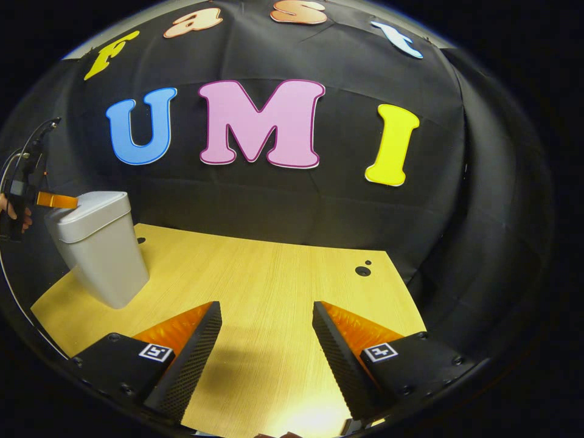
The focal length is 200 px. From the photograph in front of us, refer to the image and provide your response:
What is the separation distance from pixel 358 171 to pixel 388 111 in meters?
0.245

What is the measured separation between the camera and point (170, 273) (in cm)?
46.8

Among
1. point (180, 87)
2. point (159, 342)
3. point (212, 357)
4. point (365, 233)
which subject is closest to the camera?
point (159, 342)

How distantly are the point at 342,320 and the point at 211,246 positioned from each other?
0.607 m

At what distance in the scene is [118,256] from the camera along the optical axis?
0.311 meters

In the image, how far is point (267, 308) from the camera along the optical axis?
1.376 feet

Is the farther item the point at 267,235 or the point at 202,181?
the point at 267,235

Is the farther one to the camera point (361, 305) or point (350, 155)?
point (350, 155)

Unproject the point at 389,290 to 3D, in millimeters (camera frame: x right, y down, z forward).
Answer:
(312, 241, 510)

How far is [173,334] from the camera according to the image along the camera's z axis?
76 mm

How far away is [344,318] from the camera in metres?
0.113

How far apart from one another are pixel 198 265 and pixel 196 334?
50.5 centimetres

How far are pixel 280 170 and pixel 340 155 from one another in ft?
0.605

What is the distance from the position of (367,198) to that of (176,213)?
2.206ft

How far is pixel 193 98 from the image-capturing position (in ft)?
1.372

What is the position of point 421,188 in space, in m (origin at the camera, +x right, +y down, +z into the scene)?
(0.461, -0.120, 0.566)

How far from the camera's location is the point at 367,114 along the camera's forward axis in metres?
0.455

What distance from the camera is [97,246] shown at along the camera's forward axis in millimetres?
244

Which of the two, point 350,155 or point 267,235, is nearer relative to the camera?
point 350,155

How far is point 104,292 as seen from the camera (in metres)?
0.253

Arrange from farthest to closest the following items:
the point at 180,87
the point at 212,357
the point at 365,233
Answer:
1. the point at 365,233
2. the point at 180,87
3. the point at 212,357

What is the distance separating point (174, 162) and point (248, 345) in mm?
626

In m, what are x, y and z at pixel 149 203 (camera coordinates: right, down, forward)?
(-0.543, -0.074, 0.602)
